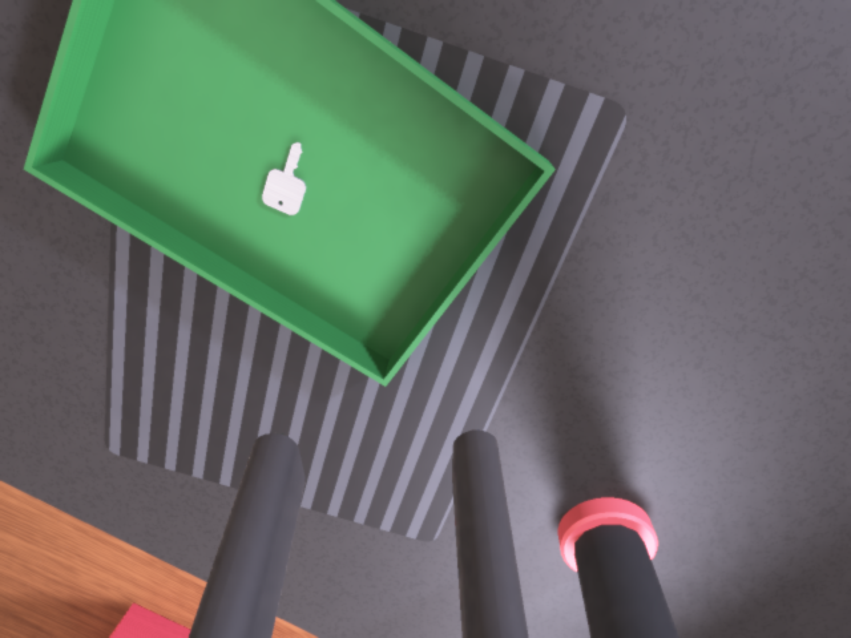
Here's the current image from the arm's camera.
Range to the key located at 286,185?
A: 183.1 cm
B: 38.1 cm
C: 83.5 cm
=> B: 38.1 cm
Which one's nearer to the gripper jaws — pixel 23,16 or the tray located at 232,114?
A: pixel 23,16
B: the tray located at 232,114
=> B: the tray located at 232,114
Would the hand remain short of pixel 149,323 following a 40 cm forward move along its axis?
A: Yes
B: No
=> B: No
how far do I still have to push forward to be even with pixel 289,206
A: 27.9 cm
B: 12.8 cm
=> A: 27.9 cm
What is the lateral distance, with direction, from the gripper tips to the key located at 286,185?
A: right by 8.7 cm
B: left by 8.7 cm
=> B: left by 8.7 cm
Need to know: does aligning with pixel 149,323 require a leftward move of the jaws?
A: No
B: Yes
=> B: Yes
